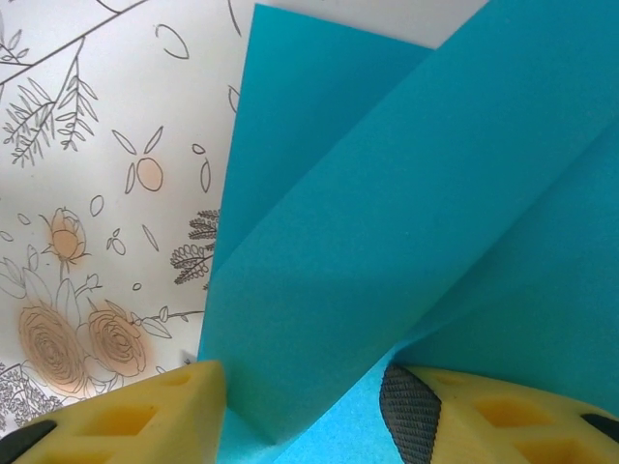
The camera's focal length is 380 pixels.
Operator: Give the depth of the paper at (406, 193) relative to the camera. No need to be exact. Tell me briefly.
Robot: The z-distance from the camera to the paper at (406, 193) is 7 cm.
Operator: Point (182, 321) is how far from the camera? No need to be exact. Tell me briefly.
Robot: Measured from the camera, point (182, 321) is 11 cm away.
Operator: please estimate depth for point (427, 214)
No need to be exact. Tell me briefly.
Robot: In camera coordinates, point (427, 214) has a depth of 7 cm.
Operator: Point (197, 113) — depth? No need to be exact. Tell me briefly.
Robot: Point (197, 113) appears at a camera distance of 9 cm.
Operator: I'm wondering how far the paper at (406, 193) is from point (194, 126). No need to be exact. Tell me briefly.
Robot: Taking depth into account, point (194, 126) and the paper at (406, 193) are 5 cm apart.
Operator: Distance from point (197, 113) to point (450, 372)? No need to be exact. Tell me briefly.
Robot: The distance from point (450, 372) to point (197, 113) is 8 cm.
